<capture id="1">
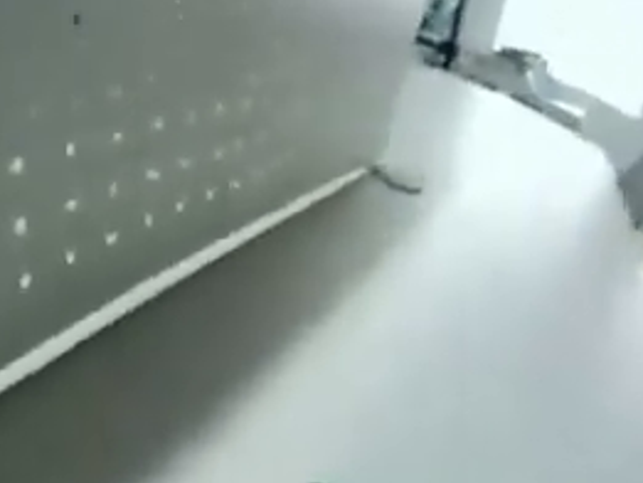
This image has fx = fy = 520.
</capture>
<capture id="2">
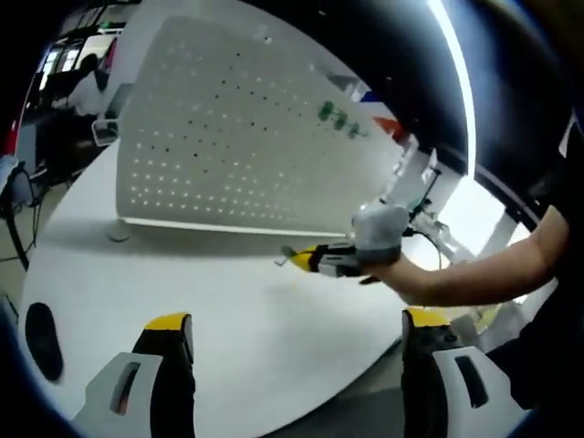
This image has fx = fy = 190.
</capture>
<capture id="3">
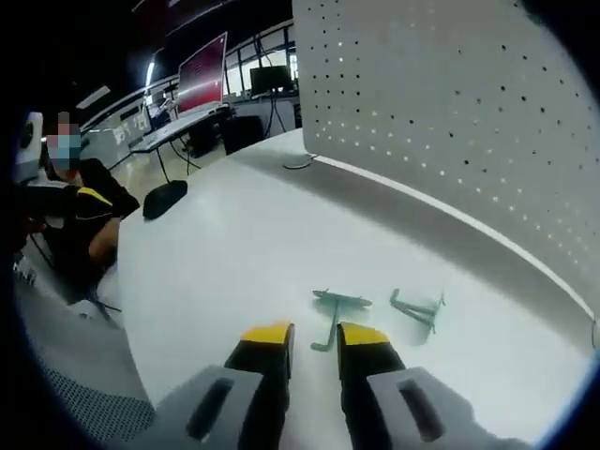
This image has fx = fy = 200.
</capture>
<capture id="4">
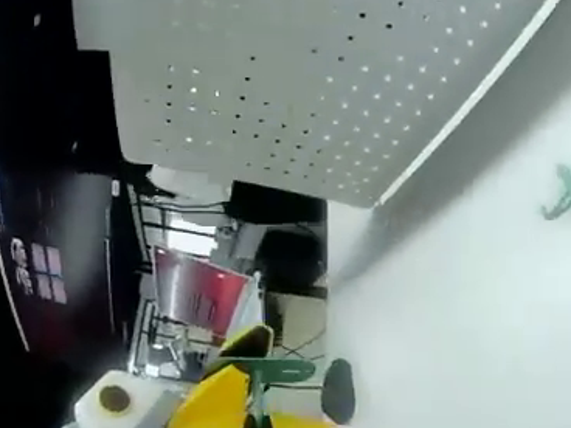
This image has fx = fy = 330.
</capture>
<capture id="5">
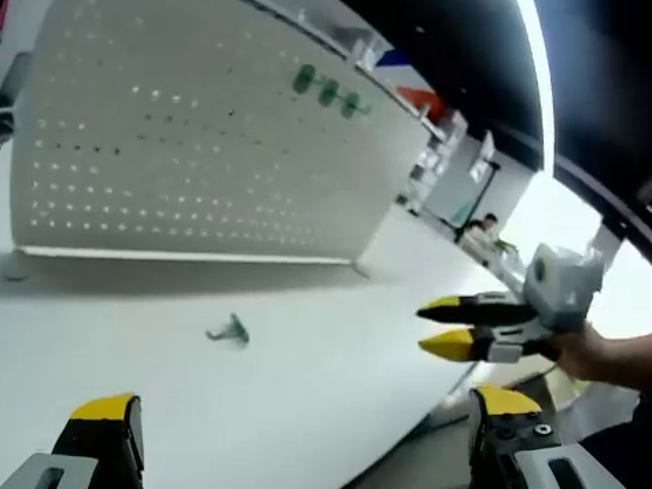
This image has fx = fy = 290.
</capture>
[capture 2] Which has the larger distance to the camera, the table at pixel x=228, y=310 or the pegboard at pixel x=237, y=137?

the pegboard

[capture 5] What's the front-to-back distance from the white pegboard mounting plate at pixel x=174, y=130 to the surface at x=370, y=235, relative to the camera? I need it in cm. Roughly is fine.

41 cm

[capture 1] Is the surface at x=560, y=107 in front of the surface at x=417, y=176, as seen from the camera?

no

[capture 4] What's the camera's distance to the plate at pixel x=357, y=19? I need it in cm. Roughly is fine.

25 cm

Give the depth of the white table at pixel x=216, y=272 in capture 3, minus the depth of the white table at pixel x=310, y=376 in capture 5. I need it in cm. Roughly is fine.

-16 cm

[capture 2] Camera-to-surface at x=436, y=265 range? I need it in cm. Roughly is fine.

105 cm

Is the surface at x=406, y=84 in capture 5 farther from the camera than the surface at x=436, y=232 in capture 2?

yes

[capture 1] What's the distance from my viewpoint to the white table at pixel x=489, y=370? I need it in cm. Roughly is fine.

32 cm

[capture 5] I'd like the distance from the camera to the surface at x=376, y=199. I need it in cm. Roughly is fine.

63 cm

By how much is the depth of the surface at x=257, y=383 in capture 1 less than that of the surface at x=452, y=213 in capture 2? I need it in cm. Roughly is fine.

368 cm

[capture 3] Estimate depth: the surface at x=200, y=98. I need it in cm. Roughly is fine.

45 cm

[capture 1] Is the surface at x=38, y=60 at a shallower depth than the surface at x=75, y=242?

yes

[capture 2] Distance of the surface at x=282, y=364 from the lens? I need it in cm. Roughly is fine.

21 cm

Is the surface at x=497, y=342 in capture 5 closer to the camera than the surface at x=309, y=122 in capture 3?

yes

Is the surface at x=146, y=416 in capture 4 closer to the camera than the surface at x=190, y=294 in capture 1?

yes

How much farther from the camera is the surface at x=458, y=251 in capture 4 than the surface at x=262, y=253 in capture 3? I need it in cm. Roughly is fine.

11 cm

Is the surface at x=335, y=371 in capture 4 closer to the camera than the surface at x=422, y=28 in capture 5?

yes

